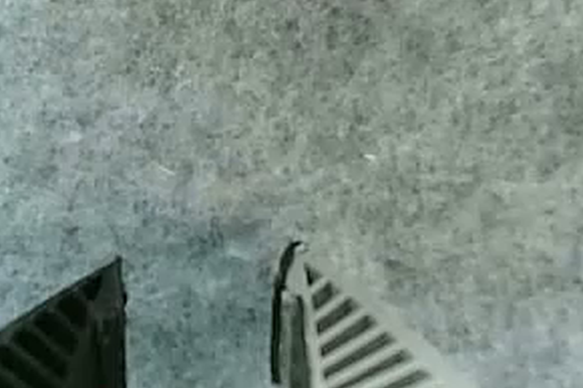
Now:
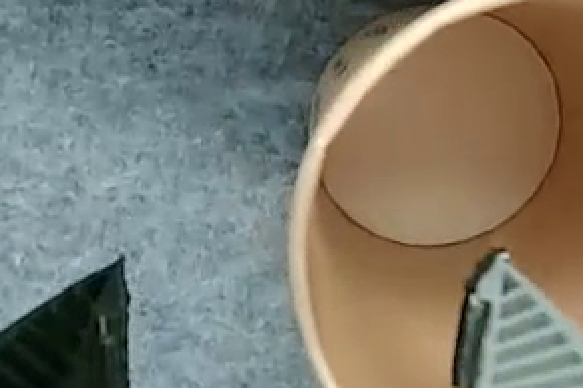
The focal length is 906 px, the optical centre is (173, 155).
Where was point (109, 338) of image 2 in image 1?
on the gripper
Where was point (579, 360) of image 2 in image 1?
on the gripper
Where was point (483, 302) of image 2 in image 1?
on the gripper
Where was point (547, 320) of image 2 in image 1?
on the gripper
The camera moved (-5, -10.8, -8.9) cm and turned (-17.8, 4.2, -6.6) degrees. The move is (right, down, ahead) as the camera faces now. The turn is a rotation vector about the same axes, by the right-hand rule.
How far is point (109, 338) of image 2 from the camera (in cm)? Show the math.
In image 1: it moves with the camera, so can't triangulate
Estimated depth ≈ 12.3 cm
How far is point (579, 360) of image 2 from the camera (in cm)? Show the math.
In image 1: it moves with the camera, so can't triangulate
Estimated depth ≈ 10.3 cm
